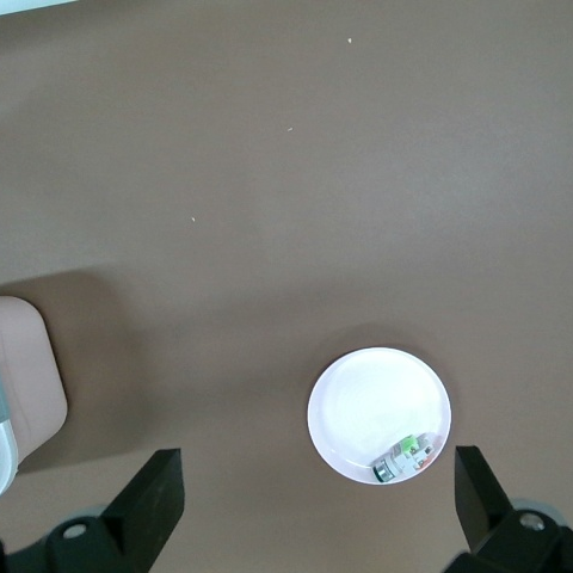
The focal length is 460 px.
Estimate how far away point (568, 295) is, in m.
0.59
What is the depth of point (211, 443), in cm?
62.4
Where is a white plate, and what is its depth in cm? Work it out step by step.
Location: (364, 413)
Edges: (315, 443), (439, 380)
Apparent size = √((439 − 315)² + (443 − 380)²) = 139 px
Actual size ≈ 18.2 cm
Distance = focal length × actual size ÷ apparent size = 460 × 18.2 ÷ 139 = 60.2 cm
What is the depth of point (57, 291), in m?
0.61
